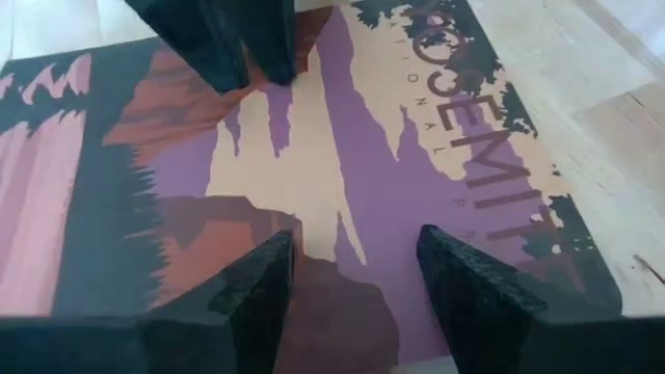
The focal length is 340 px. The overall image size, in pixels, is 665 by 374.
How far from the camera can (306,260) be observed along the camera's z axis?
0.373 ft

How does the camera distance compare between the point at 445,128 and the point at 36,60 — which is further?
the point at 36,60

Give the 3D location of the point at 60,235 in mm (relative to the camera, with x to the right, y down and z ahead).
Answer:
(-99, 18, 123)

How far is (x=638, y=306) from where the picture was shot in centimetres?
10.4

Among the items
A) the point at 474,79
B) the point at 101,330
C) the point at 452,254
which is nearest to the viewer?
the point at 101,330

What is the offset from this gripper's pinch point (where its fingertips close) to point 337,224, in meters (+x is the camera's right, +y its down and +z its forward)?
(-0.008, -0.005, 0.008)

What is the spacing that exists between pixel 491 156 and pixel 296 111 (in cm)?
7.7

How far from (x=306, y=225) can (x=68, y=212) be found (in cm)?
9.1

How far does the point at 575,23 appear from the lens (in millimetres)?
157

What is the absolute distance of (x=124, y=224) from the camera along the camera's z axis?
123mm

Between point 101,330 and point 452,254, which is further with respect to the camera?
point 452,254

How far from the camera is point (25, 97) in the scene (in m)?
0.147

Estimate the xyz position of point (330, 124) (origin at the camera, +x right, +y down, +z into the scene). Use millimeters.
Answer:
(0, -25, 133)

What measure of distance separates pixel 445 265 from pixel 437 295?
0.011 m

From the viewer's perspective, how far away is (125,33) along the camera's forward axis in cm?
16.2

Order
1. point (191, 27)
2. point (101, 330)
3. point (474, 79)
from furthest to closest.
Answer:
point (474, 79) → point (191, 27) → point (101, 330)

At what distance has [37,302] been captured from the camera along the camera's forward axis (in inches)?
4.47

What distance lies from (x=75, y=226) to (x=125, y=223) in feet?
0.063

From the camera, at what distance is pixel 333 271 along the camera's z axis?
111mm

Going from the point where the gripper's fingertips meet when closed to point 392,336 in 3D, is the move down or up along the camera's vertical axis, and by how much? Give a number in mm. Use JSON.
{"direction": "down", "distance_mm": 27}

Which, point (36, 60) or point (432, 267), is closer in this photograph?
point (432, 267)

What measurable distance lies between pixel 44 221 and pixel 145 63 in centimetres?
7.7

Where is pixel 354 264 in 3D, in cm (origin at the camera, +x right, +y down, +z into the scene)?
(0.8, 2.6, 11.1)

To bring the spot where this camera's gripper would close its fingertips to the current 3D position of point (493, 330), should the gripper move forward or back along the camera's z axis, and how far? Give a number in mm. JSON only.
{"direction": "back", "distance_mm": 40}

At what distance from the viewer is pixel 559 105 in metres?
0.139

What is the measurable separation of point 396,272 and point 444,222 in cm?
2.4

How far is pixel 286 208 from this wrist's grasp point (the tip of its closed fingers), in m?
0.031
